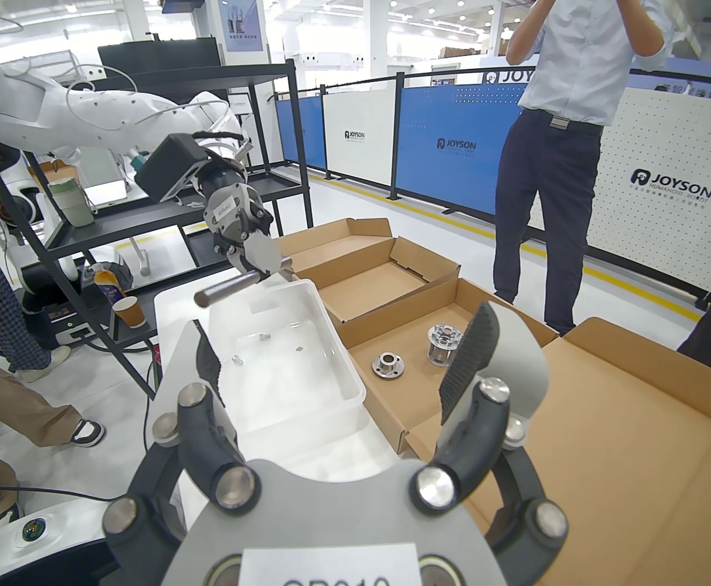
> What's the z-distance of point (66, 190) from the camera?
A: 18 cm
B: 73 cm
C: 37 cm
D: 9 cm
B: 73 cm
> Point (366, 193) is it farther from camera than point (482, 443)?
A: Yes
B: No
A: Yes
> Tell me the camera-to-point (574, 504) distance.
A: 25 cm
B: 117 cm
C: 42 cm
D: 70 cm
A: 25 cm
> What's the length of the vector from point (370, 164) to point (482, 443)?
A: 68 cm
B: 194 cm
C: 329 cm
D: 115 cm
C: 329 cm
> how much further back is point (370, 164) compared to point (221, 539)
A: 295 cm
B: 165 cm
A: 295 cm
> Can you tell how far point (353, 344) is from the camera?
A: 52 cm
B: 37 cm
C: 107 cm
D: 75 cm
A: 52 cm
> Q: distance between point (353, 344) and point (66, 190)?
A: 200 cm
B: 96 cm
B: 96 cm
